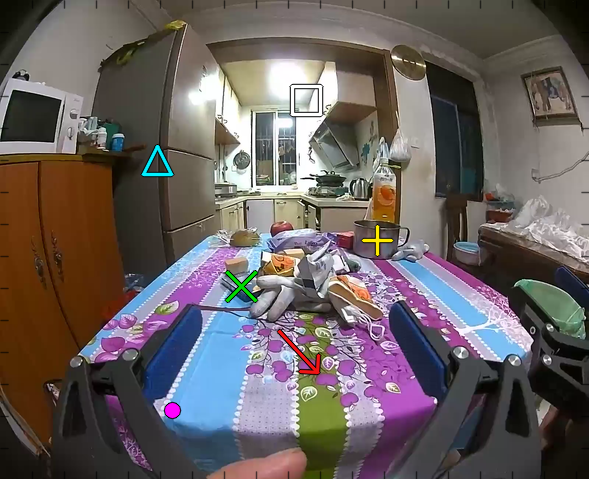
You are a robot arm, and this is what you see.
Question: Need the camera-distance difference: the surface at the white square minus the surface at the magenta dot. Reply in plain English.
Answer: Around 292.8 cm, I think.

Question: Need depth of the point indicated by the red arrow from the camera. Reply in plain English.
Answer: Estimated at 23.1 cm.

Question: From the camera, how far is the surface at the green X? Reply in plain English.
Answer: Close to 42.4 cm.

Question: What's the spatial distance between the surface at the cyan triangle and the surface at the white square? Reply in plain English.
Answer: It's about 311.2 cm.

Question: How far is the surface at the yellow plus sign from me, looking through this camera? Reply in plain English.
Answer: I'd say 61.0 cm.

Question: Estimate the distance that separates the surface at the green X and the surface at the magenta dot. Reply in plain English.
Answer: The distance is about 28.1 cm.

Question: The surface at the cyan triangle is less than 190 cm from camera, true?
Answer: Yes.

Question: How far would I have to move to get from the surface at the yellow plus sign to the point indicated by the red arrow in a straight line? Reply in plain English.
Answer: That's roughly 46.3 cm.

